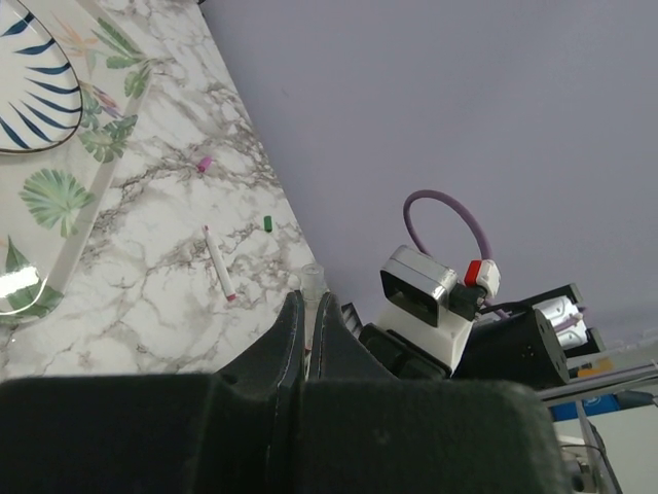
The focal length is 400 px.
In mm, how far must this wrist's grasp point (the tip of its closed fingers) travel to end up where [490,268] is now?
138

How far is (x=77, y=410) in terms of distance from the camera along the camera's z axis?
3.3 centimetres

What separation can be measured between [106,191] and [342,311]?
23.28 inches

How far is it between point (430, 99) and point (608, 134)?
31.8 centimetres

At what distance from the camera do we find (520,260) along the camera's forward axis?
31.21 inches

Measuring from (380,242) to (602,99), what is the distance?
0.474 m

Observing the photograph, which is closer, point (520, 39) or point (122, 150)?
point (122, 150)

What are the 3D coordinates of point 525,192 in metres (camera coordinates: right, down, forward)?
(0.370, -0.112, 0.763)

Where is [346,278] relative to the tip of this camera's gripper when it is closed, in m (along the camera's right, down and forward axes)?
(0.041, 0.041, 0.763)

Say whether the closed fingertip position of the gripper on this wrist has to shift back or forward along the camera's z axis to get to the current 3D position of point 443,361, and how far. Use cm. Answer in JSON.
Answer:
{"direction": "forward", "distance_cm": 10.2}

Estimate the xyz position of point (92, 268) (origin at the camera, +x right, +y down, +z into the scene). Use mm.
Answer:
(-241, 16, 402)

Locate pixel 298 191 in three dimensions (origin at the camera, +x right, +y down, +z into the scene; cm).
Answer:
(-7.4, -13.4, 90.1)

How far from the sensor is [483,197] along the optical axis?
2.583 feet

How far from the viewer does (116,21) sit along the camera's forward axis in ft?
1.890

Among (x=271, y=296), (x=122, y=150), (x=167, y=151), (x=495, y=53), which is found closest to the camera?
(x=122, y=150)

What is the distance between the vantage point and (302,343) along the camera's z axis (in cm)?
9.8

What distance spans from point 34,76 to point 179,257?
241 millimetres

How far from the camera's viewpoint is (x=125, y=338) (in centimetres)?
40.6

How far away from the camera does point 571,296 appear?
1.678ft

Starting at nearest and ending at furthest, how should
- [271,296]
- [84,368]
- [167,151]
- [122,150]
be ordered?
[84,368]
[122,150]
[167,151]
[271,296]

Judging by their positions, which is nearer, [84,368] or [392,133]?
[84,368]

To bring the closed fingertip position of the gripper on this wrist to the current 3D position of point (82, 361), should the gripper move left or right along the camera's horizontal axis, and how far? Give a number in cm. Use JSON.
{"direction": "left", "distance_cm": 21.9}

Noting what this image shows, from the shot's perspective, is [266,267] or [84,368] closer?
[84,368]

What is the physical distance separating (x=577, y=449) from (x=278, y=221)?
78.5 centimetres

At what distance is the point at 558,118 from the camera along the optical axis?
71.8cm

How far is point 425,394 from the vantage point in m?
0.034

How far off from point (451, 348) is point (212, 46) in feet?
2.620
